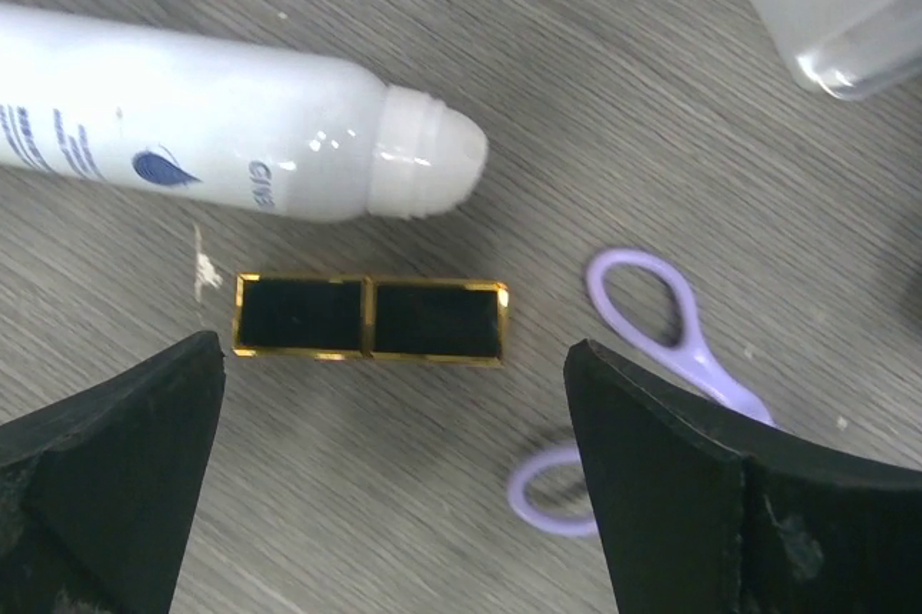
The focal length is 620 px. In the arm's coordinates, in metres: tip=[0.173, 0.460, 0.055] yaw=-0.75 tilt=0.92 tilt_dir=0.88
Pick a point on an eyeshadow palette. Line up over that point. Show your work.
Eyeshadow palette: pixel (413, 320)
Spot straight below the gripper: (397, 348)
Gap right in the picture ≈ 0.004 m
Gap up in the picture ≈ 0.008 m
Picture right, in the arm's axes = (cos(yaw), sin(yaw)) = (cos(-0.75), sin(-0.75)) = (0.732, -0.682)
Picture up, in the arm's axes = (-sin(yaw), cos(yaw)) = (0.682, 0.732)
Move = gap right · picture right + gap up · picture up = 0.004 · (0.732, -0.682) + 0.008 · (0.682, 0.732) = (0.008, 0.003) m
Goal = tip + move = (0.173, 0.460) + (0.008, 0.003) = (0.181, 0.463) m
Length of the move = √(0.008² + 0.003²) = 0.009 m
Lined up before the move (within 0.02 m)? 0.009 < 0.02, so yes
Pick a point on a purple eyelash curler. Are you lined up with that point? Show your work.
Purple eyelash curler: pixel (686, 357)
Spot straight below the gripper: (397, 348)
Gap right in the picture ≈ 0.082 m
Gap up in the picture ≈ -0.003 m
Picture right, in the arm's axes = (cos(yaw), sin(yaw)) = (cos(-0.75), sin(-0.75)) = (0.732, -0.682)
Picture up, in the arm's axes = (-sin(yaw), cos(yaw)) = (0.682, 0.732)
Move = gap right · picture right + gap up · picture up = 0.082 · (0.732, -0.682) + (-0.003) · (0.682, 0.732) = (0.058, -0.058) m
Goal = tip + move = (0.173, 0.460) + (0.058, -0.058) = (0.231, 0.402) m
Length of the move = √(0.058² + (-0.058)²) = 0.082 m
Lined up (within 0.02 m)? 0.082 ≥ 0.02, so no
